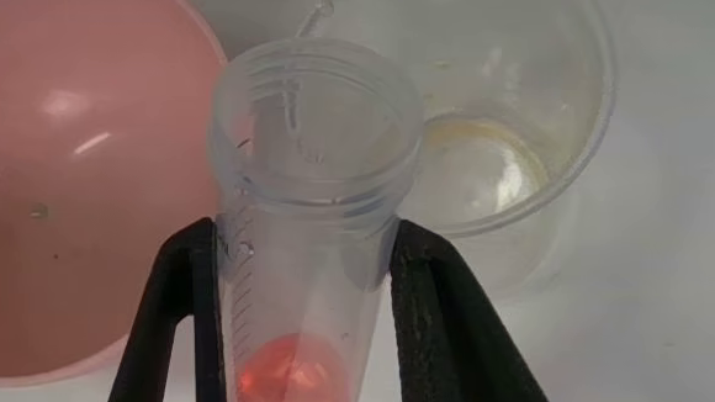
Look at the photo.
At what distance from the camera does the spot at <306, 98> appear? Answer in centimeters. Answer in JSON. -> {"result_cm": 12.4}
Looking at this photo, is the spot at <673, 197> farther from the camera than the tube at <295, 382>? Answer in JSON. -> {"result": true}
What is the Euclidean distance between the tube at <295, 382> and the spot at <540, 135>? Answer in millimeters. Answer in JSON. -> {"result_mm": 198}
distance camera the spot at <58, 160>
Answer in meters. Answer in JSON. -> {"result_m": 0.324}
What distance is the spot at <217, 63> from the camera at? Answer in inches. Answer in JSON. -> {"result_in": 10.0}
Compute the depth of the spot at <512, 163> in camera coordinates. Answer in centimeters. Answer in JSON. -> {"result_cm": 30.6}
